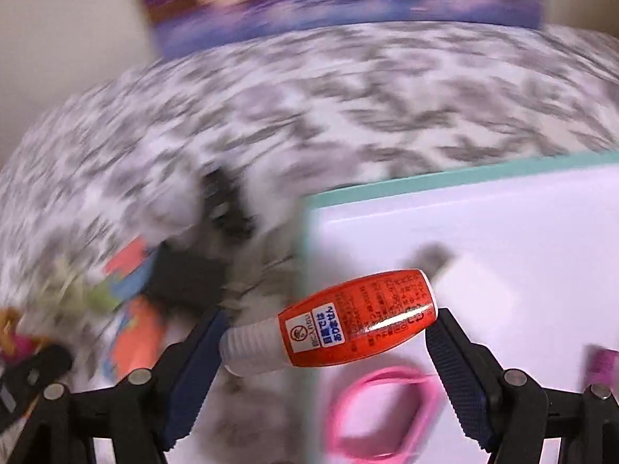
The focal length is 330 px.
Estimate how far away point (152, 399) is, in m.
0.068
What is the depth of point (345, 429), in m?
0.155
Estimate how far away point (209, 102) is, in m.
0.338
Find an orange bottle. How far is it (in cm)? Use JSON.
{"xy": [360, 318], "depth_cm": 10.1}
